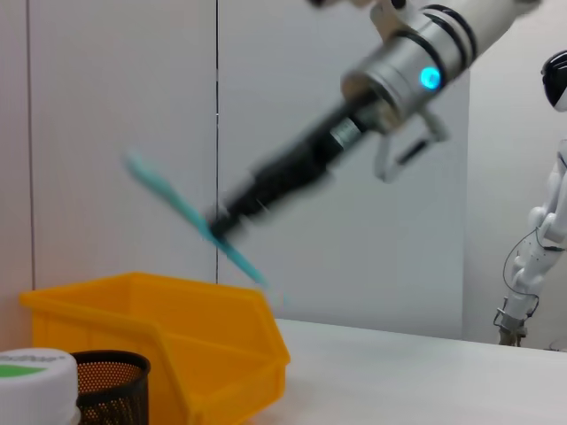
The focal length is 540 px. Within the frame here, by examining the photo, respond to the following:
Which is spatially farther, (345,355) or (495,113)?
(495,113)

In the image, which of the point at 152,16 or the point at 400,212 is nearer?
the point at 152,16

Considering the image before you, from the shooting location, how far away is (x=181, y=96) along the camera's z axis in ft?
2.635

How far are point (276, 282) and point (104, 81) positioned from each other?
0.421m

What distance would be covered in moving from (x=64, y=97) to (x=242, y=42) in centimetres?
37.9

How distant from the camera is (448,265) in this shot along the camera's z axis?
81.8 centimetres

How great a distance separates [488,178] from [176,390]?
218.0cm

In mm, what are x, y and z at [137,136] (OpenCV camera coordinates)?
(-181, -102, 704)

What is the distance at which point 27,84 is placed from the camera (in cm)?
53.5

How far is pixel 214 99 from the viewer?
2.958 feet

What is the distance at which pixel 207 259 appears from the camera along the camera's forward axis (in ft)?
2.947

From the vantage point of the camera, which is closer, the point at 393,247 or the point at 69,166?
the point at 69,166

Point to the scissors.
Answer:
[178, 207]

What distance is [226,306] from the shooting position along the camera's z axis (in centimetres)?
54.1

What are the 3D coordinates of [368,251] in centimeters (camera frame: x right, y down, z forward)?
(14.2, 5.9, 84.8)

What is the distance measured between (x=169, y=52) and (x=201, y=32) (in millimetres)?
107

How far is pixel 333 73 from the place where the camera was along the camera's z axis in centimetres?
84.6

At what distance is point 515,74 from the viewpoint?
2.274 meters

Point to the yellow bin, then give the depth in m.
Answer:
[178,328], 0.576 m
